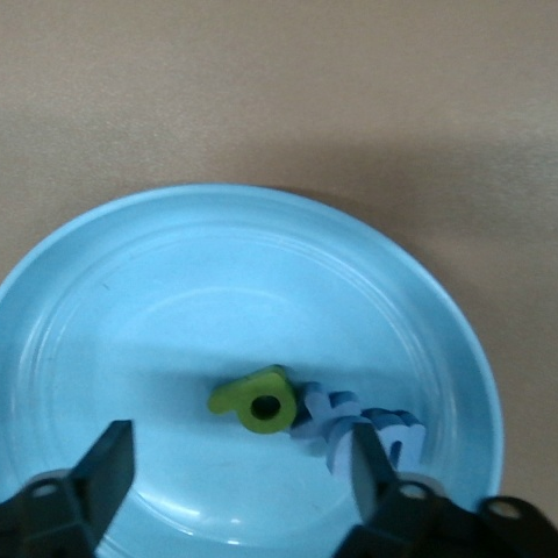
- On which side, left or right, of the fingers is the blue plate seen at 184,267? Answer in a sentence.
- Measured against the claw, the blue plate seen at 184,267 lies left.
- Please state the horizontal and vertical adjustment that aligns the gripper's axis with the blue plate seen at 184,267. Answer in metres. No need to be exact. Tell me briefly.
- Shift 0.02 metres left and 0.07 metres up.
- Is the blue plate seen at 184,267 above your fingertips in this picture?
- Yes.
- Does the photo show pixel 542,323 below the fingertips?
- No.
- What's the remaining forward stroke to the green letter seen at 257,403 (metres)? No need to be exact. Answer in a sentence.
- Only counting the approach direction, the green letter seen at 257,403 is forward of the fingertip plane by 0.02 metres.
